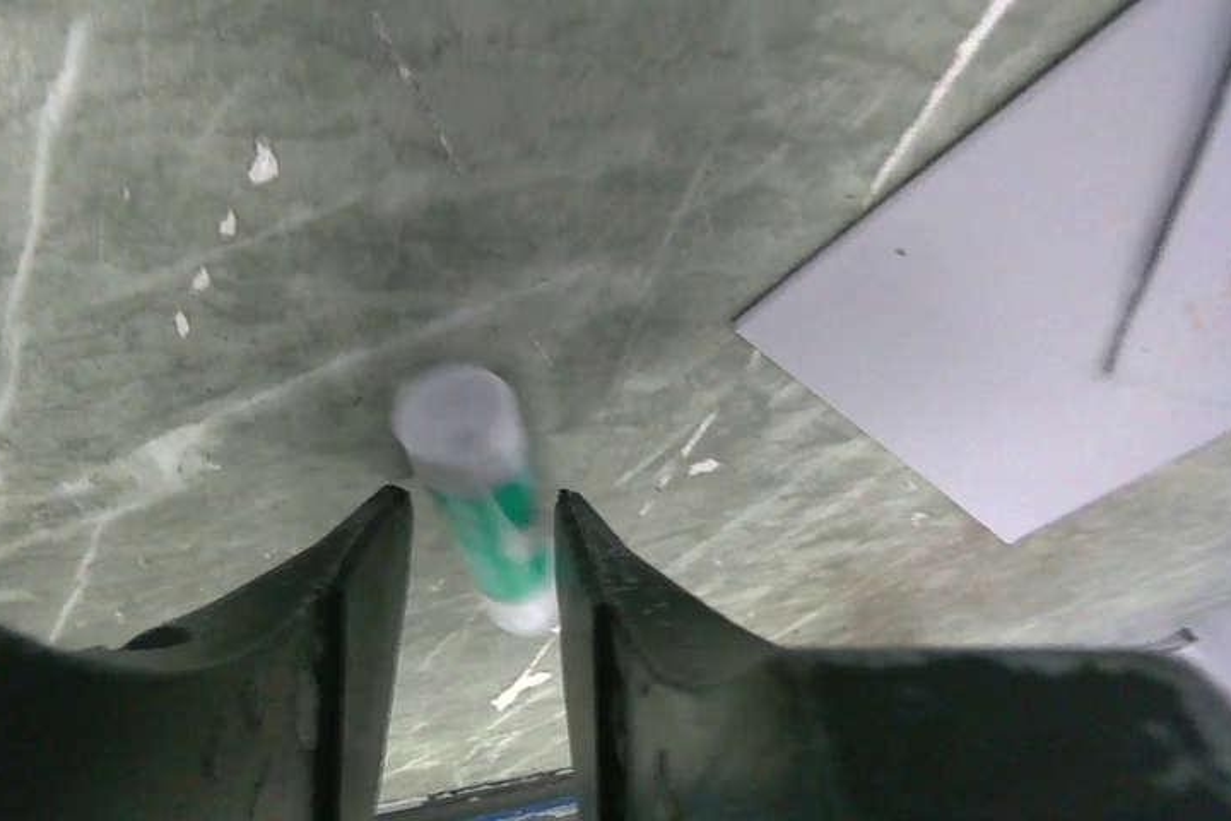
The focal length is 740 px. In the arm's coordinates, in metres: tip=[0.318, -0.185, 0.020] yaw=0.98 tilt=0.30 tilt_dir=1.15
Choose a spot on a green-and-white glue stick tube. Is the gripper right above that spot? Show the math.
Green-and-white glue stick tube: at (457, 419)
Going straight down, the gripper lands at: (482, 501)
Error right in the picture ~ -0.004 m
Error up in the picture ~ 0.026 m
Picture right, in the arm's axes = (cos(yaw), sin(yaw)) = (cos(0.98), sin(0.98)) = (0.557, 0.830)
Picture up, in the arm's axes = (-sin(yaw), cos(yaw)) = (-0.830, 0.557)
Move = error right * picture right + error up * picture up = -0.004 * (0.557, 0.830) + 0.026 * (-0.830, 0.557) = (-0.024, 0.011) m
Goal = tip + move = (0.318, -0.185) + (-0.024, 0.011) = (0.294, -0.174) m
Distance to move = sqrt((-0.024)**2 + 0.011**2) = 0.026 m
Lined up (within 0.02 m)? 0.026 >= 0.02, so no
